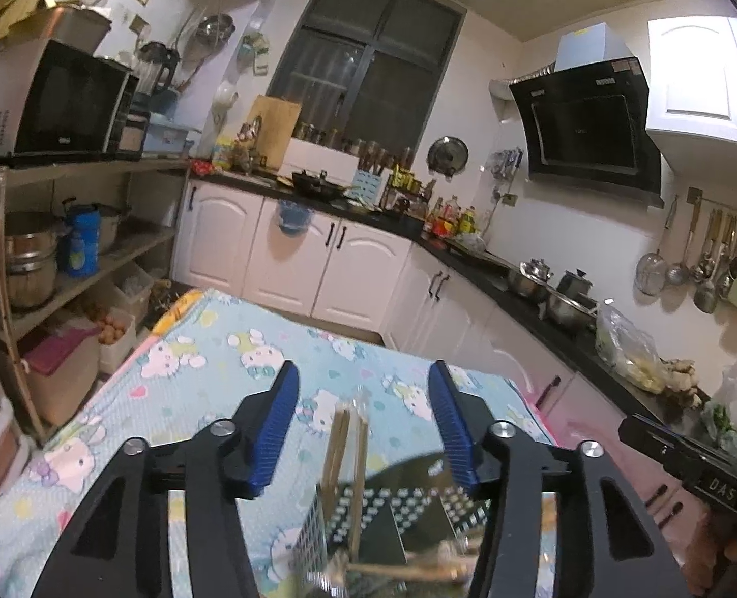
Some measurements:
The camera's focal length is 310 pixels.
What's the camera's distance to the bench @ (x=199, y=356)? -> Around 1.4 ft.
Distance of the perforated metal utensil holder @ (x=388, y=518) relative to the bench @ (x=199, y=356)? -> Around 1.2 ft.
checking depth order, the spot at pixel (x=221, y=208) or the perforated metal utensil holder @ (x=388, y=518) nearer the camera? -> The perforated metal utensil holder @ (x=388, y=518).
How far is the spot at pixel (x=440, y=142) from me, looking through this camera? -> Around 6.5 ft.
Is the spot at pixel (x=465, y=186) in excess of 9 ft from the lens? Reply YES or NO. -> NO.
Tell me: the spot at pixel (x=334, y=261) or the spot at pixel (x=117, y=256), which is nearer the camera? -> The spot at pixel (x=117, y=256).
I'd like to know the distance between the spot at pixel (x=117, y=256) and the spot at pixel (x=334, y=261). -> Around 3.5 ft.
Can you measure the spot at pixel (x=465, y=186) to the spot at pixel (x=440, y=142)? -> Around 1.3 ft.
